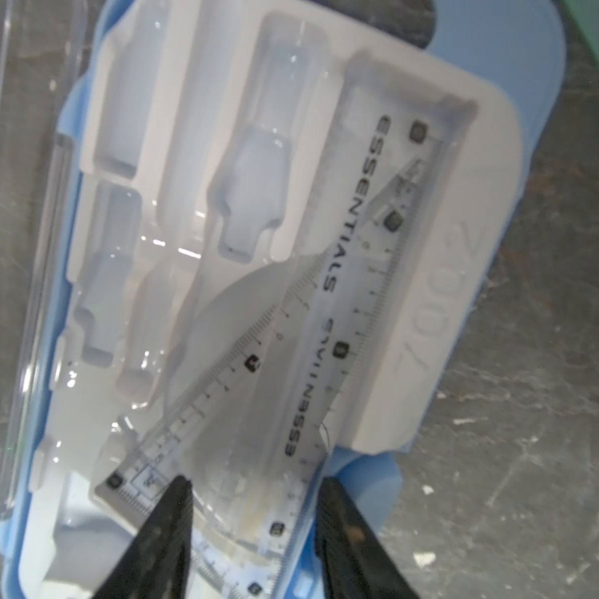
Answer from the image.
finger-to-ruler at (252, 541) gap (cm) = 2
